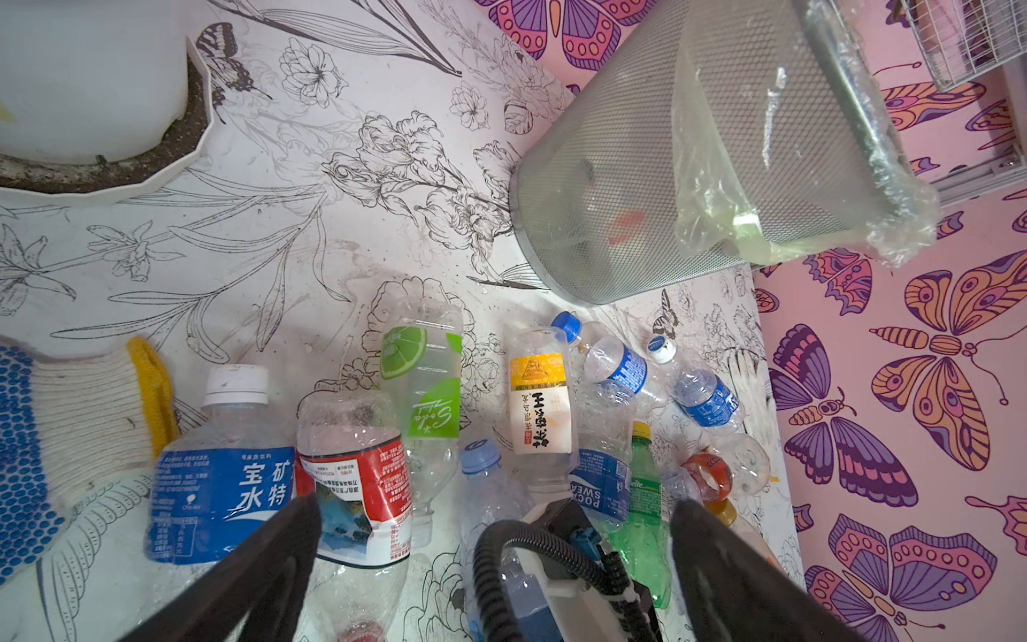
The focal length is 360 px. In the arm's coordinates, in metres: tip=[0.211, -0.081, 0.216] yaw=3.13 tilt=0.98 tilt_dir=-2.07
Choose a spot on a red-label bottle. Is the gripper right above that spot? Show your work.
Red-label bottle: at (355, 478)
Going straight down, the gripper lands at: (357, 488)
Gap right in the image ≈ -0.002 m
Gap up in the image ≈ 0.005 m
Image right, in the arm's axes = (cos(yaw), sin(yaw)) = (cos(3.13), sin(3.13)) = (-1.000, 0.012)
Image up, in the arm's axes = (-sin(yaw), cos(yaw)) = (-0.012, -1.000)
Move = gap right · image right + gap up · image up = -0.002 · (-1.000, 0.012) + 0.005 · (-0.012, -1.000) = (0.002, -0.005) m
Target = tip + move = (0.211, -0.081) + (0.002, -0.005) = (0.213, -0.086) m
Distance to move = √(0.002² + (-0.005)²) = 0.005 m
Lined up (within 0.02 m)? 0.005 < 0.02, so yes
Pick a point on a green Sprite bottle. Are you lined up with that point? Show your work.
Green Sprite bottle: at (642, 516)
Going straight down, the gripper lands at: (357, 488)
Gap right in the image ≈ 0.281 m
Gap up in the image ≈ -0.036 m
Image right, in the arm's axes = (cos(yaw), sin(yaw)) = (cos(3.13), sin(3.13)) = (-1.000, 0.012)
Image up, in the arm's axes = (-sin(yaw), cos(yaw)) = (-0.012, -1.000)
Move = gap right · image right + gap up · image up = 0.281 · (-1.000, 0.012) + (-0.036) · (-0.012, -1.000) = (-0.281, 0.039) m
Target = tip + move = (0.211, -0.081) + (-0.281, 0.039) = (-0.070, -0.042) m
Distance to move = √((-0.281)² + 0.039²) = 0.284 m
Lined up (within 0.02 m)? 0.284 ≥ 0.02, so no
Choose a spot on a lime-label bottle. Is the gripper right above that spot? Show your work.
Lime-label bottle: at (424, 383)
Going straight down, the gripper lands at: (357, 488)
Gap right in the image ≈ 0.043 m
Gap up in the image ≈ 0.062 m
Image right, in the arm's axes = (cos(yaw), sin(yaw)) = (cos(3.13), sin(3.13)) = (-1.000, 0.012)
Image up, in the arm's axes = (-sin(yaw), cos(yaw)) = (-0.012, -1.000)
Move = gap right · image right + gap up · image up = 0.043 · (-1.000, 0.012) + 0.062 · (-0.012, -1.000) = (-0.044, -0.061) m
Target = tip + move = (0.211, -0.081) + (-0.044, -0.061) = (0.167, -0.142) m
Distance to move = √((-0.044)² + (-0.061)²) = 0.075 m
Lined up (within 0.02 m)? 0.075 ≥ 0.02, so no
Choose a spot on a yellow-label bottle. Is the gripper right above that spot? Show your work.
Yellow-label bottle: at (540, 400)
Going straight down, the gripper lands at: (357, 488)
Gap right in the image ≈ 0.156 m
Gap up in the image ≈ 0.060 m
Image right, in the arm's axes = (cos(yaw), sin(yaw)) = (cos(3.13), sin(3.13)) = (-1.000, 0.012)
Image up, in the arm's axes = (-sin(yaw), cos(yaw)) = (-0.012, -1.000)
Move = gap right · image right + gap up · image up = 0.156 · (-1.000, 0.012) + 0.060 · (-0.012, -1.000) = (-0.157, -0.058) m
Target = tip + move = (0.211, -0.081) + (-0.157, -0.058) = (0.054, -0.139) m
Distance to move = √((-0.157)² + (-0.058)²) = 0.167 m
Lined up (within 0.02 m)? 0.167 ≥ 0.02, so no
